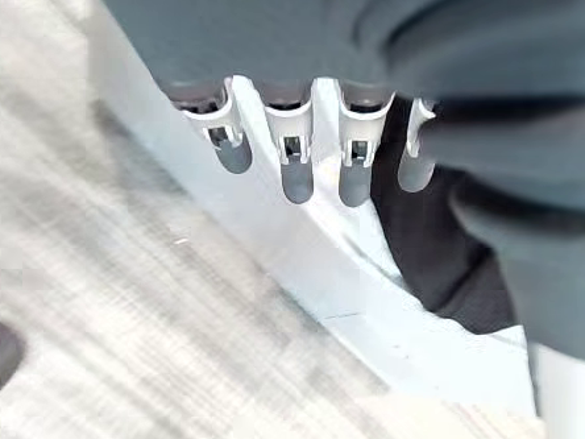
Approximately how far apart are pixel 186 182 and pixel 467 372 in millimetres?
378

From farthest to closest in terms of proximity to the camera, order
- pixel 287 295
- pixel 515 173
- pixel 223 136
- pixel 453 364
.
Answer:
pixel 287 295 > pixel 453 364 > pixel 223 136 > pixel 515 173

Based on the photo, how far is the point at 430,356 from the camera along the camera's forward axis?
41.5 cm

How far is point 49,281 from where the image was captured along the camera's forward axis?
1.451 ft

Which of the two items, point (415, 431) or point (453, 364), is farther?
point (415, 431)

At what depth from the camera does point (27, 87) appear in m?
0.477

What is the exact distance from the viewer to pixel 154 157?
0.511 metres

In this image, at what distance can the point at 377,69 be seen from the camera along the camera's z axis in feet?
0.239

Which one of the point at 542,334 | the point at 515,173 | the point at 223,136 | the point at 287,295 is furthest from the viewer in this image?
the point at 287,295

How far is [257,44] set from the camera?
78 millimetres

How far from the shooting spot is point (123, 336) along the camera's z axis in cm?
45.3

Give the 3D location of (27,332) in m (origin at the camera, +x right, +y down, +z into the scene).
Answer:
(-0.250, 0.110, 0.424)

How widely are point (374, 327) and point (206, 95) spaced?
39.4 cm

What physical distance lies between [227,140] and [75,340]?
369 mm

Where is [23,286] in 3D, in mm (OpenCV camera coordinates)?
(-256, 66, 433)

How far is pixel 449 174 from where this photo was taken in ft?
0.789

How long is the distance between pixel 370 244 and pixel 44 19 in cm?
43.6

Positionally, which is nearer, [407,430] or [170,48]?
[170,48]

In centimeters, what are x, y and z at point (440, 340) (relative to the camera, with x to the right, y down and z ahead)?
(14.2, 11.6, 37.3)

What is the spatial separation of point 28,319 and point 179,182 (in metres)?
0.204

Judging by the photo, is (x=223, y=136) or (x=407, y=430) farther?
(x=407, y=430)

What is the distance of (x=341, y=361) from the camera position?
0.538 metres

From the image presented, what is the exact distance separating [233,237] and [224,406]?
19.8cm
